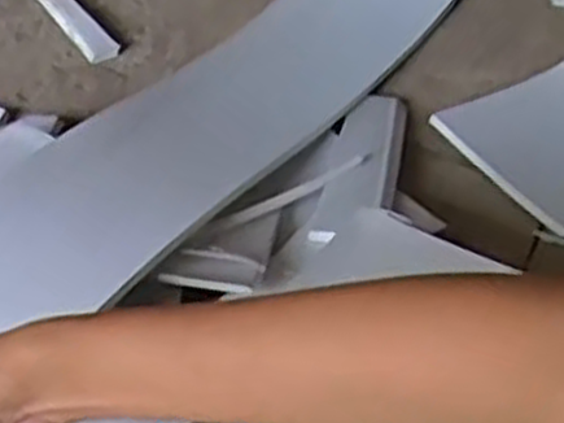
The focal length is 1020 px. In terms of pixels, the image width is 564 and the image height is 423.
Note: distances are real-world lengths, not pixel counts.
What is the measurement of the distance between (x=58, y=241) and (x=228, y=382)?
0.744 metres

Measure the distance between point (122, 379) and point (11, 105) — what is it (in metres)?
0.869

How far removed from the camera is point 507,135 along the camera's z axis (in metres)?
1.182

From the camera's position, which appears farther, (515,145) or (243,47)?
(243,47)

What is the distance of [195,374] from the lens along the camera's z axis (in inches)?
14.93

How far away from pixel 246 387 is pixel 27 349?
0.271 ft

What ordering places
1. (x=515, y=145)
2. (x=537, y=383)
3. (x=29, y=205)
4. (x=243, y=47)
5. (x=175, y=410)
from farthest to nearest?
(x=243, y=47) > (x=515, y=145) > (x=29, y=205) > (x=175, y=410) > (x=537, y=383)

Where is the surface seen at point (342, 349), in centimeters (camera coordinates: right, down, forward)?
(2.2, 5.0, 36.5)

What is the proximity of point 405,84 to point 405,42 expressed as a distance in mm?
182

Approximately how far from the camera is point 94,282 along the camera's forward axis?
3.662 feet

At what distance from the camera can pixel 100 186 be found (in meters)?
1.098

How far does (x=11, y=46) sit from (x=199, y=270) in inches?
19.88

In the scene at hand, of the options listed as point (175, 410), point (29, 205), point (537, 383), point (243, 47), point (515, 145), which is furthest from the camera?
point (243, 47)

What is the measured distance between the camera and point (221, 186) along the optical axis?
121.4 cm

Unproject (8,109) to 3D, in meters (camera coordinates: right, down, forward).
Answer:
(-0.305, -0.114, 1.168)

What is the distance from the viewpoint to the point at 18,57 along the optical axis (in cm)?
125.2

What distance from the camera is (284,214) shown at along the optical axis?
102.9 centimetres

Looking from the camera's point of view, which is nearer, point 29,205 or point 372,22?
point 29,205

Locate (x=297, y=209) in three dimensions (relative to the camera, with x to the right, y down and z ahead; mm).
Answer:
(17, -2, 1034)

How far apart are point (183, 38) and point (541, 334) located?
1.035 meters

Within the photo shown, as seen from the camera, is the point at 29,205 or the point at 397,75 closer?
the point at 29,205

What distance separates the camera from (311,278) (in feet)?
3.077

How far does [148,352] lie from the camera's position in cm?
37.9
